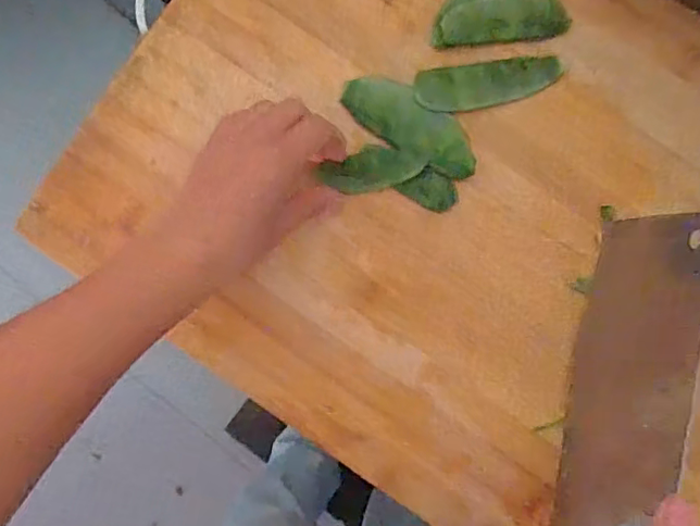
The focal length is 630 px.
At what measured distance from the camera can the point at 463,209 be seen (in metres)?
0.401

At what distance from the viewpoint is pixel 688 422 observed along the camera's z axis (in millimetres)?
390

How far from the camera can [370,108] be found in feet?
1.312

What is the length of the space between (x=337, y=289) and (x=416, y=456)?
0.115 m

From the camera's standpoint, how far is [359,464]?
1.269ft

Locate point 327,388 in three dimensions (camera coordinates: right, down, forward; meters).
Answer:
(-0.014, 0.078, 0.395)

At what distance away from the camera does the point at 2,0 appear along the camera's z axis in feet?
4.030

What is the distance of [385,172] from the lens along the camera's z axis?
401 mm

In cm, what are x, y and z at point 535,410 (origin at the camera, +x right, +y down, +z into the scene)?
(11.5, 9.1, 39.3)

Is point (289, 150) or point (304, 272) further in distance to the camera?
point (304, 272)

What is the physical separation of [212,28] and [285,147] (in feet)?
0.401

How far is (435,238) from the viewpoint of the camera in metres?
0.402

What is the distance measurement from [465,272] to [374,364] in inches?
3.23

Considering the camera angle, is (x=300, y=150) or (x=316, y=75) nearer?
(x=300, y=150)

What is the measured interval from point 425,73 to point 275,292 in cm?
16.7

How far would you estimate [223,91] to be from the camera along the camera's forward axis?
1.333 ft

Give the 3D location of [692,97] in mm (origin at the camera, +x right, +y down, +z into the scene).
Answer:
(214, -104, 395)

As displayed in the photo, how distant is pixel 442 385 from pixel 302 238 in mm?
127

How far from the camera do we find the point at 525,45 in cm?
40.1

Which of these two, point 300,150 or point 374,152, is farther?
point 374,152

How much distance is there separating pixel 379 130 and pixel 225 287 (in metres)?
0.138
